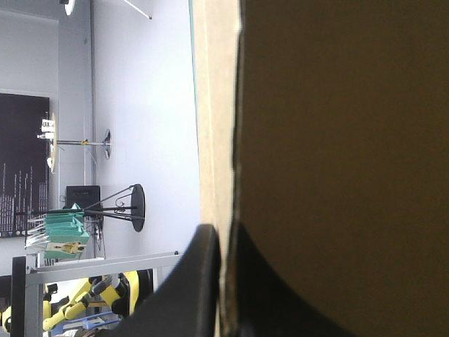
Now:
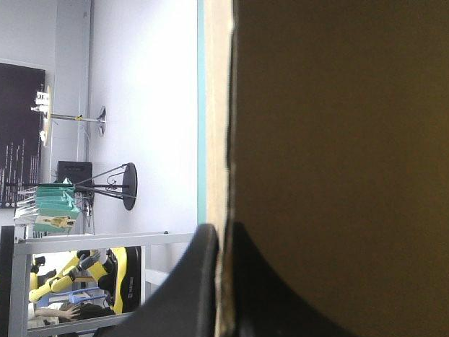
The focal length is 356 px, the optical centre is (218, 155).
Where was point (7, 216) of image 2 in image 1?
[18, 245]
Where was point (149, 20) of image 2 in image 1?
[148, 43]
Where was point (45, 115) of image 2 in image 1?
[51, 142]
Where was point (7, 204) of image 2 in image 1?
[18, 233]
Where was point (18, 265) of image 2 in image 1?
[31, 294]
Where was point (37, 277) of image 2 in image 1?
[51, 305]
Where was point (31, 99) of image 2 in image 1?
[37, 127]
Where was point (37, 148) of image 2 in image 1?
[45, 175]
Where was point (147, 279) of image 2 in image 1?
hidden
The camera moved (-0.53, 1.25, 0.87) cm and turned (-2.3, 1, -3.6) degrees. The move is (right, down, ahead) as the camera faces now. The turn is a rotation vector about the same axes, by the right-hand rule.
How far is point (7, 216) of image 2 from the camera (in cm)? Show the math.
Same point in image 1: (18, 245)
Lens distortion: small
With the camera's turn undone = (18, 245) rotated by (2.3, -1, 3.6) degrees = (7, 218)
Shift in y = 218 − 216 = 2 px, too small to triangulate
Depth by eye ≈ 327.2 cm
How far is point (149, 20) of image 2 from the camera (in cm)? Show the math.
Same point in image 1: (148, 43)
Lens distortion: small
With the camera's turn undone = (148, 43) rotated by (2.3, -1, 3.6) degrees = (148, 22)
Shift in y = 22 − 20 = 2 px, too small to triangulate
Depth by eye ≈ 291.0 cm
